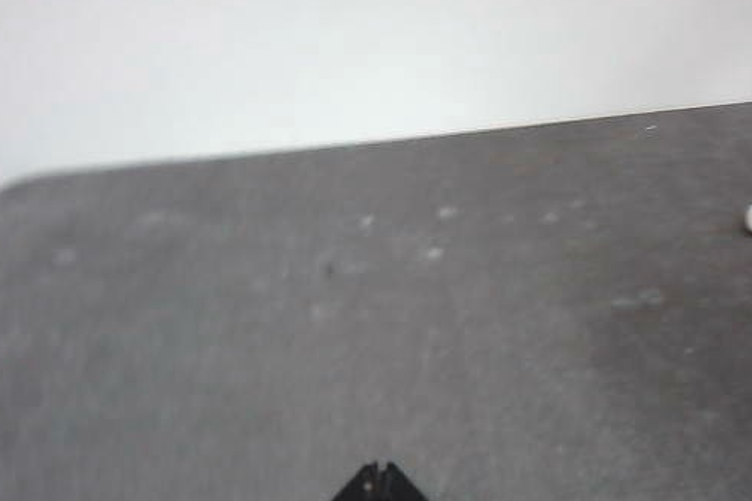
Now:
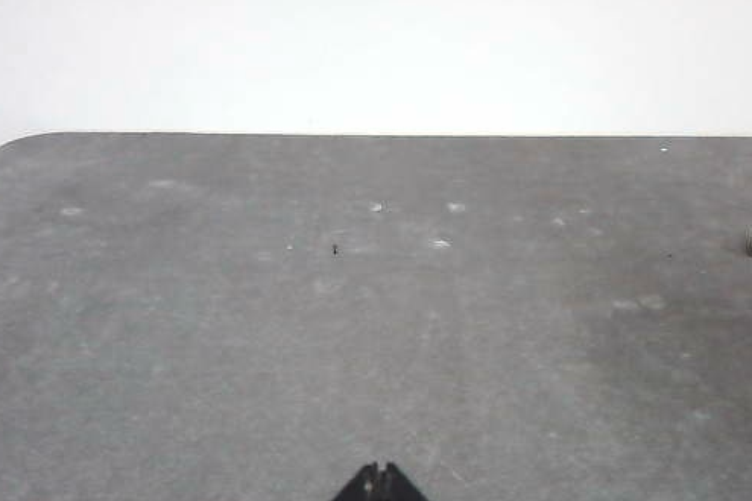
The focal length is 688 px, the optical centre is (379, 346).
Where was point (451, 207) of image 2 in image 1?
[442, 212]
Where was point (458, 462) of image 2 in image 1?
[468, 486]
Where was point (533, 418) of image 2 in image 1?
[540, 432]
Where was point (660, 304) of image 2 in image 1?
[659, 297]
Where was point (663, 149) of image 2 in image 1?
[651, 129]
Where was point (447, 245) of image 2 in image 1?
[441, 254]
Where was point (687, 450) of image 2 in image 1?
[696, 452]
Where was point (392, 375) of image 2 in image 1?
[396, 400]
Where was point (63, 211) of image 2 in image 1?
[57, 257]
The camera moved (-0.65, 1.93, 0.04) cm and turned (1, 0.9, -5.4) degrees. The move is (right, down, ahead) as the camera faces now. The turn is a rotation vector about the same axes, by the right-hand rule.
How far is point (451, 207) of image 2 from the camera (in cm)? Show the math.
Match in image 1: (442, 212)
Lens distortion: small
Without the rotation = (442, 212) rotated by (-1, -0.9, 5.4) degrees = (443, 231)
Disparity in y = 231 − 207 = 24 px
Pixels from centre = 231 − 346 = -115 px
Depth = (focal length × move down − pixels from centre × move ahead) ÷ disparity = (688 × 1.93 − (-115) × 0.04) ÷ 24 = (1327.84 − (-4.6)) ÷ 24 = 1332.44 ÷ 24 = 55.5 cm
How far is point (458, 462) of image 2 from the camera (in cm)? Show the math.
Match in image 1: (468, 486)
Lens distortion: small
Without the rotation = (468, 486) rotated by (-1, -0.9, 5.4) degrees = (443, 506)
Disparity in y = 506 − 462 = 44 px
Pixels from centre = 506 − 346 = 160 px
Depth = (focal length × move down − pixels from centre × move ahead) ÷ disparity = (688 × 1.93 − 160 × 0.04) ÷ 44 = (1327.84 − 6.4) ÷ 44 = 1321.44 ÷ 44 = 30.0 cm
